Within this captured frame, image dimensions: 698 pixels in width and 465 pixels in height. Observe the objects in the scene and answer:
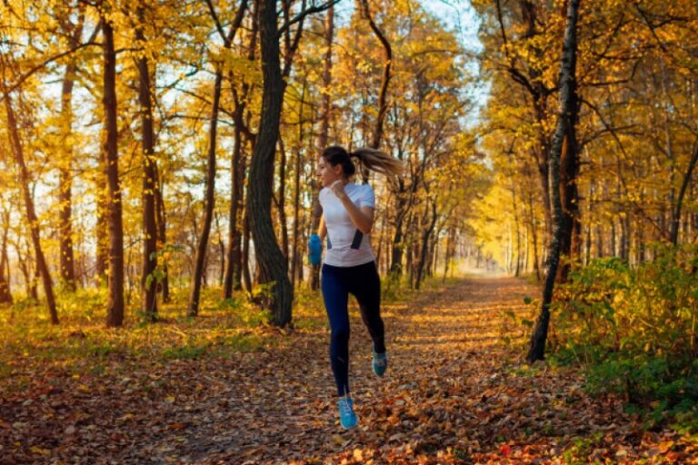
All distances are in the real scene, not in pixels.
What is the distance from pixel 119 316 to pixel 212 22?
7704 millimetres

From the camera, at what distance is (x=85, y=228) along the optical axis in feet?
54.2

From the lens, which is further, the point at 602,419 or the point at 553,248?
the point at 553,248

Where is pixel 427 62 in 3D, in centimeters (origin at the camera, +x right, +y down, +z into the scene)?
(291, -631, 1903)

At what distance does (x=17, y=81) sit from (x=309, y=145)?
35.3 ft

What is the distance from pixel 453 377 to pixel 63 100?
1558cm

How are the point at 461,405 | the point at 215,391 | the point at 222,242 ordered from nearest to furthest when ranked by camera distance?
the point at 461,405
the point at 215,391
the point at 222,242

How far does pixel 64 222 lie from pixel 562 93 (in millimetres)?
14740

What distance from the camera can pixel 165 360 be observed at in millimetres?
8125

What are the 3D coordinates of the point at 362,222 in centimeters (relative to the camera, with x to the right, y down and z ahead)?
(12, -9, 466)

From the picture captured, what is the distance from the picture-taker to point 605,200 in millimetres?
12820

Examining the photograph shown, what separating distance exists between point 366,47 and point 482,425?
15783 millimetres

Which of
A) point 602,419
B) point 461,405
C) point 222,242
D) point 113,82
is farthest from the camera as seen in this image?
point 222,242

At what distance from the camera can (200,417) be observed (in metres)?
6.06

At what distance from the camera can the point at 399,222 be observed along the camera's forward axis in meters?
20.8

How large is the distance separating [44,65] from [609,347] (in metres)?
11.2

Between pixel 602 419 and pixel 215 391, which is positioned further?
pixel 215 391

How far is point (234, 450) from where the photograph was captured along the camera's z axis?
196 inches

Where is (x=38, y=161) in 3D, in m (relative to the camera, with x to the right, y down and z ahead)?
(-8.94, -2.05, 14.80)

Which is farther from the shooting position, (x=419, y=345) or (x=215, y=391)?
(x=419, y=345)

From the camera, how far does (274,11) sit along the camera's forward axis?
397 inches

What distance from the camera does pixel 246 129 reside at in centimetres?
1317

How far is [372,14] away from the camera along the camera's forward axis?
1398 cm
